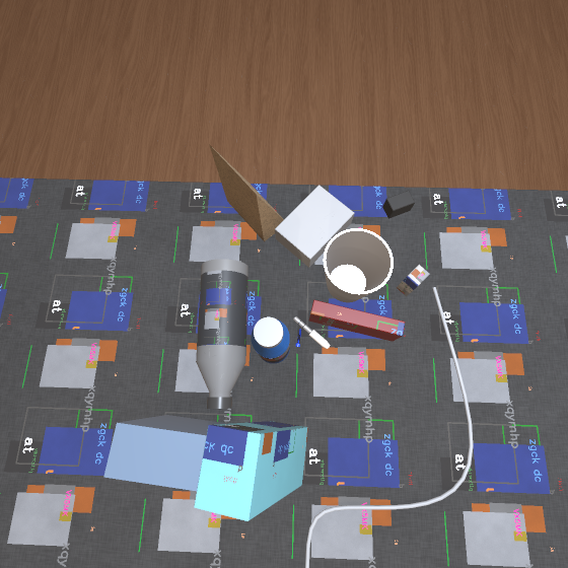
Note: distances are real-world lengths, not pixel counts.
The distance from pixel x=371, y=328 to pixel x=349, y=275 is 10 cm.
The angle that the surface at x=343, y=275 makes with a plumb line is 90 deg.
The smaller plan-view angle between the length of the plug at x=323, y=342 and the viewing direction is 46 deg.
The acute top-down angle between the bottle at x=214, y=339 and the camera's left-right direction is 90 deg.
